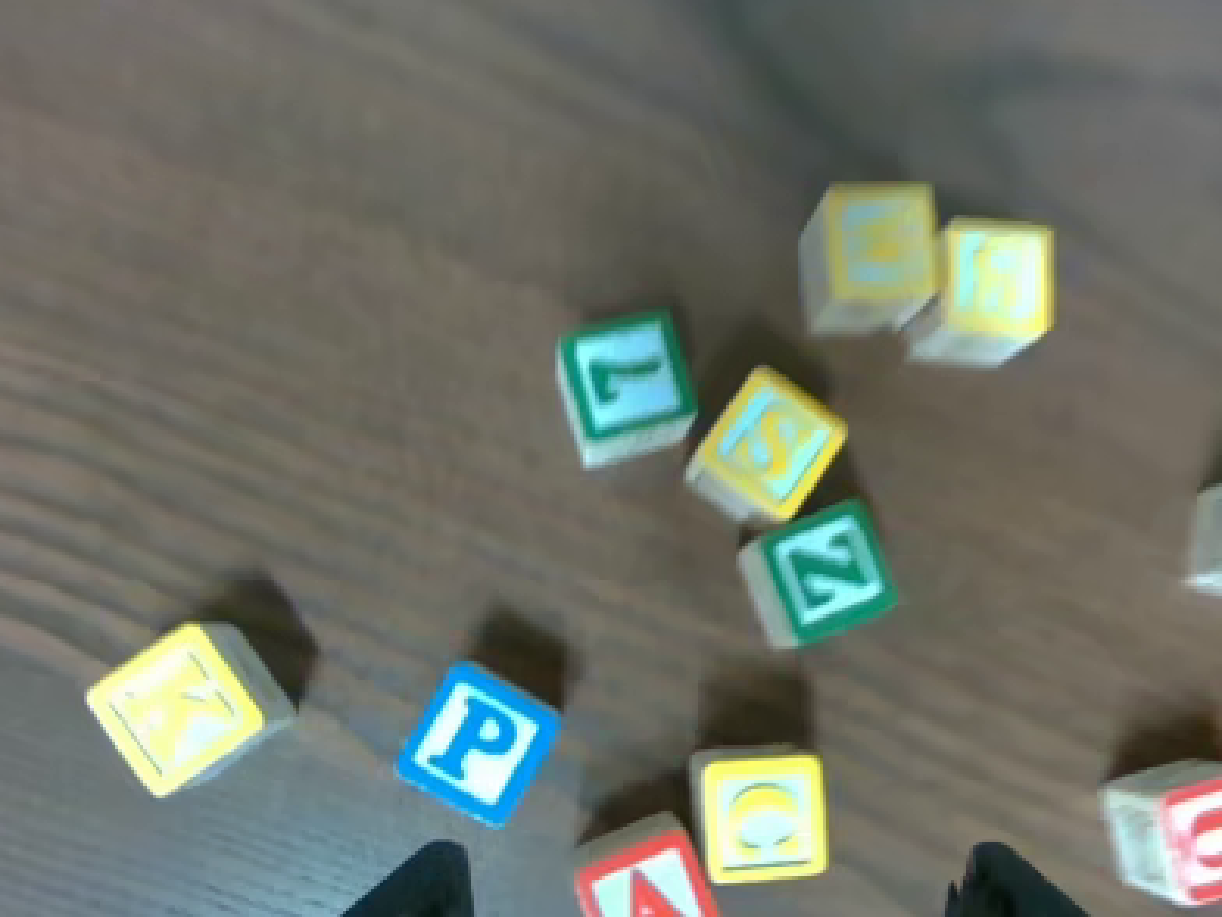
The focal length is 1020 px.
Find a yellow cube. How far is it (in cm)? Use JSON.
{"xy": [771, 444], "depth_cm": 26.4}
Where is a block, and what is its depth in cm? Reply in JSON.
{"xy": [188, 703], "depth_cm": 23.6}
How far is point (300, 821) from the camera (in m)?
0.265
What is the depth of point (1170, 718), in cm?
30.2
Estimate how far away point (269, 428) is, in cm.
27.5
